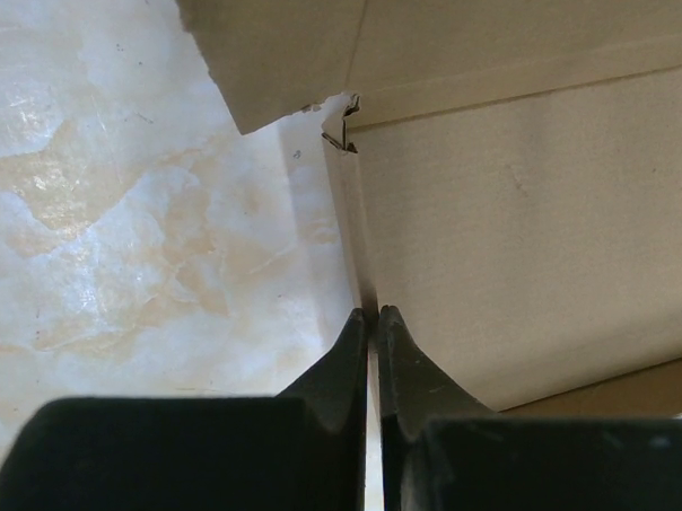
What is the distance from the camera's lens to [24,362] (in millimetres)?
167

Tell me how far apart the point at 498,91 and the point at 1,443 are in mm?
206

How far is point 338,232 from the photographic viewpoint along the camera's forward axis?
0.17 metres

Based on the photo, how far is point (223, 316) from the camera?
0.564 ft

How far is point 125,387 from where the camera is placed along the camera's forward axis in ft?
0.58

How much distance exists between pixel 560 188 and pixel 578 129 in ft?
0.07

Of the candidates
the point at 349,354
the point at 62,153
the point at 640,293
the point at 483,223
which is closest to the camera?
the point at 349,354

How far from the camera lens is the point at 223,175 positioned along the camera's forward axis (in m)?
0.15

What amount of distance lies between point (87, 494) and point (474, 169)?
0.499 feet

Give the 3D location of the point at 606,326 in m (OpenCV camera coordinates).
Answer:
(0.111, 0.030, 0.195)

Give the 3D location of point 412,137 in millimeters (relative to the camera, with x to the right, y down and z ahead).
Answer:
(23, -38, 156)

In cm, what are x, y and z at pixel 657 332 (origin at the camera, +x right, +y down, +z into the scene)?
(13.7, 3.3, 20.0)

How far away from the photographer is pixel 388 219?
0.540 ft

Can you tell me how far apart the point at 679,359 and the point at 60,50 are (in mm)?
261

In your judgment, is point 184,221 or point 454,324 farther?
point 454,324

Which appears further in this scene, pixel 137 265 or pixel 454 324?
pixel 454 324

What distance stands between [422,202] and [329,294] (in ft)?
0.15

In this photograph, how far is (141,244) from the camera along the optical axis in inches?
6.25

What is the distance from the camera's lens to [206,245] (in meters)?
0.16

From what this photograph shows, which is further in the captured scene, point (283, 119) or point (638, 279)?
point (638, 279)

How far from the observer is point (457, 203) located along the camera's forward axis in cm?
16.6

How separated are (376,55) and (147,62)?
66 mm

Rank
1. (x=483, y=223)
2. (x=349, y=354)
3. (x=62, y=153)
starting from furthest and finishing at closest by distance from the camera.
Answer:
1. (x=483, y=223)
2. (x=62, y=153)
3. (x=349, y=354)
